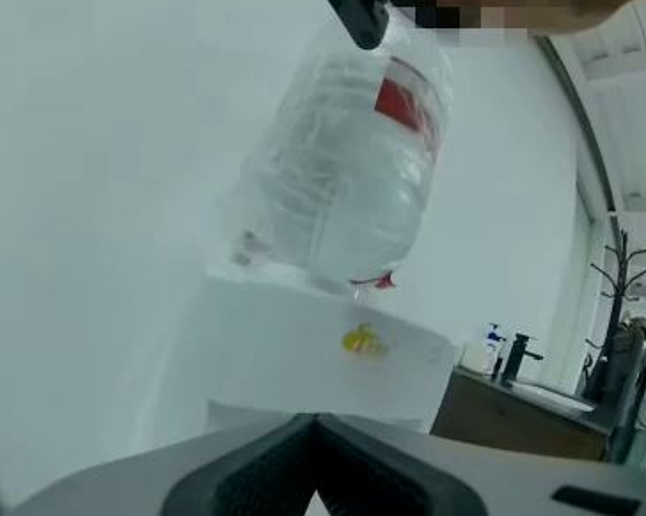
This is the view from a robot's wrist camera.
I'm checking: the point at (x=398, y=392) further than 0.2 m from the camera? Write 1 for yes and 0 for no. 1
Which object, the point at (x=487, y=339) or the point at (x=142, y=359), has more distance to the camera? Farther: the point at (x=487, y=339)
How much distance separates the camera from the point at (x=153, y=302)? Depth: 0.390 m.
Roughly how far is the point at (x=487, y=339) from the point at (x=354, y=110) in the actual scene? Roughly 0.816 m.
